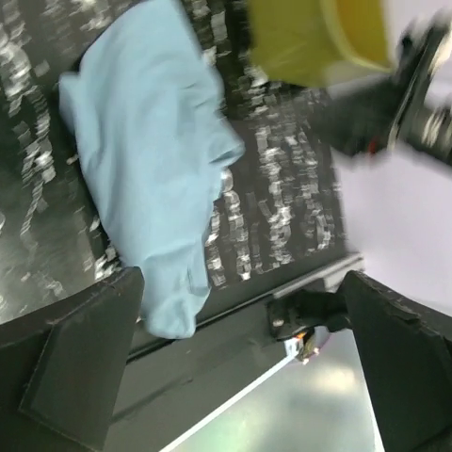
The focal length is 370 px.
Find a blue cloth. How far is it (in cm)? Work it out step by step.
Position in the image: (157, 145)
Edges: (113, 24), (208, 285)
Apparent span = sqrt((208 - 113)**2 + (285 - 24)**2) = 278 px
Physical span ~ 35.2 cm
Depth = focal length * physical span / apparent span = 370 * 35.2 / 278 = 46.8 cm
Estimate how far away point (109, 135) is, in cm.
41.4
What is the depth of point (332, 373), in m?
0.786
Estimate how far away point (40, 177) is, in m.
0.368
